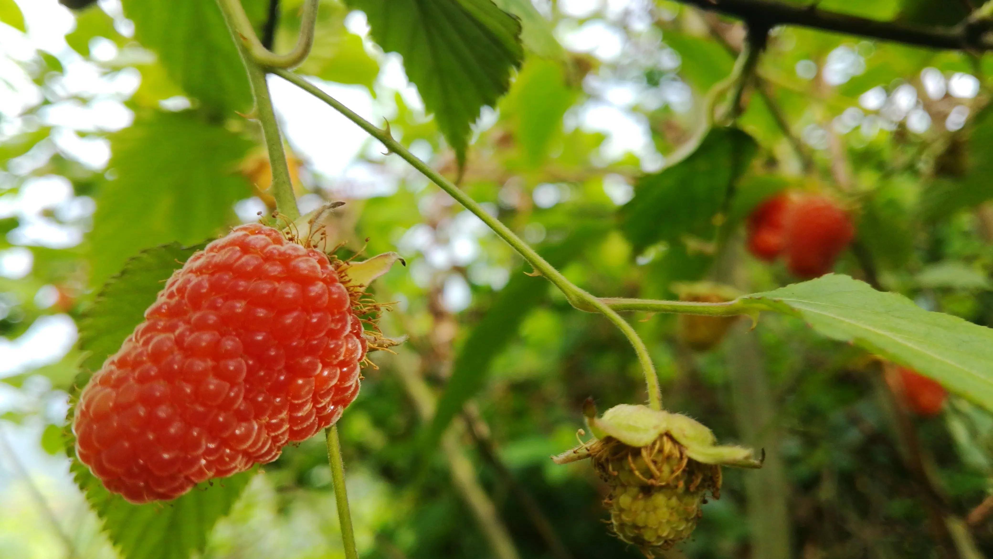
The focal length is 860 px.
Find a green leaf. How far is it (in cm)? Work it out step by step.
Location: (499, 332)
Edges: (423, 450), (588, 227)
Apparent span = sqrt((588 - 423)**2 + (450 - 227)**2) = 277 px
Real span ~ 3.6 cm
Depth = focal length * real span / apparent span = 860 * 3.6 / 277 = 11.2 cm
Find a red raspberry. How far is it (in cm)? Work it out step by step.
Location: (224, 368)
Edges: (94, 474), (339, 275)
Apparent span = sqrt((339 - 94)**2 + (474 - 275)**2) = 316 px
Real span ~ 2.3 cm
Depth = focal length * real span / apparent span = 860 * 2.3 / 316 = 6.3 cm
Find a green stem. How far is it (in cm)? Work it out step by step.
Location: (499, 231)
Edges: (276, 70), (660, 392)
Apparent span = sqrt((660 - 276)**2 + (392 - 70)**2) = 501 px
Real span ~ 3.7 cm
Depth = focal length * real span / apparent span = 860 * 3.7 / 501 = 6.4 cm
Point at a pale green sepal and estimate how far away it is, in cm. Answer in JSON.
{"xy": [631, 424], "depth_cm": 6.8}
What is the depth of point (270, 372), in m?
0.062
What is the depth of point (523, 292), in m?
0.110
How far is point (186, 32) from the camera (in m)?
0.100
